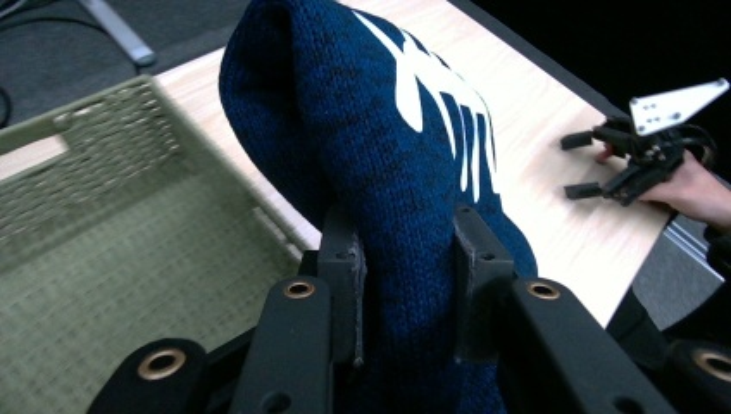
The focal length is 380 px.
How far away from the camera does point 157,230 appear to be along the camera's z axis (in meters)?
0.380

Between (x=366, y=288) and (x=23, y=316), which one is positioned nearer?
(x=366, y=288)

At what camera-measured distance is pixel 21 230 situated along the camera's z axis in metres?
0.352

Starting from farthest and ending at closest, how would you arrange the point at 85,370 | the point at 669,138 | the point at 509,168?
the point at 509,168 > the point at 669,138 > the point at 85,370

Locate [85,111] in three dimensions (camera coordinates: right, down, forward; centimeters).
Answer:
(-23.9, -8.2, 31.6)

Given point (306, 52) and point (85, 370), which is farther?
point (85, 370)

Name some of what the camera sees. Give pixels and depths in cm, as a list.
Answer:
- basket (106, 233): 36.9 cm
- knit fabric (406, 173): 8.5 cm

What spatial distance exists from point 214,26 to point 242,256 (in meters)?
1.504

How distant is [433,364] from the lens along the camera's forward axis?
0.085 m

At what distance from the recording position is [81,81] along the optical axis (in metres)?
1.284

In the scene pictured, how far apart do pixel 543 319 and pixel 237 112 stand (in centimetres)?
9.4

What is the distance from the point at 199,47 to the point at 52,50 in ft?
1.603

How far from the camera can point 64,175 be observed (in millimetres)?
345

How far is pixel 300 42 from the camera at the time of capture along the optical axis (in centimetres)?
8.6

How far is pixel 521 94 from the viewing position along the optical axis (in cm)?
59.1

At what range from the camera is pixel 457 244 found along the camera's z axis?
86 mm

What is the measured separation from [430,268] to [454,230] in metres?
0.012

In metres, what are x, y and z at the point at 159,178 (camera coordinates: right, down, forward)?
(-0.226, -0.032, 0.408)
